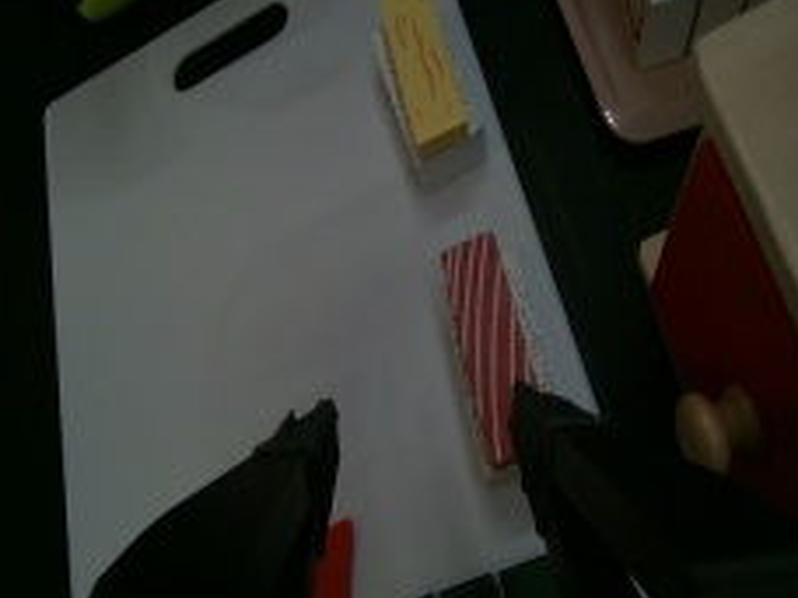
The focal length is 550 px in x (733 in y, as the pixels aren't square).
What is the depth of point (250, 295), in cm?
29.4
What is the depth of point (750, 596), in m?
0.07
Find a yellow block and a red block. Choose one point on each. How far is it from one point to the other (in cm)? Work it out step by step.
Yellow block: at (425, 71), depth ≈ 26.1 cm
Red block: at (491, 344), depth ≈ 22.4 cm
Offset in the image plane ≈ 10.1 cm
Depth offset = 26.1 - 22.4 = 3.7 cm
Distance = √(offset in the image plane² + depth offset²) = √(10.1² + 3.7²) = 10.8 cm
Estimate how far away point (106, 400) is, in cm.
30.2
